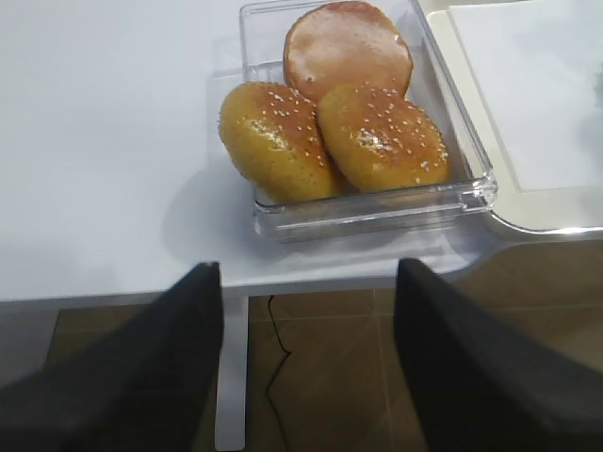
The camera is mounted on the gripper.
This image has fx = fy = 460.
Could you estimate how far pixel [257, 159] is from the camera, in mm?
It's roughly 247 mm from the lens.
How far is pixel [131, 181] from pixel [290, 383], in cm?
Close to 80 cm.
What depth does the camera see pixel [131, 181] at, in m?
The camera is 0.33 m from pixel [131, 181].
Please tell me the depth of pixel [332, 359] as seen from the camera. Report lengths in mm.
It's roughly 1033 mm from the lens.
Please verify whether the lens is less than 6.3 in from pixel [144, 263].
No.
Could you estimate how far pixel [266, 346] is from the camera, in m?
1.06 m, roughly.
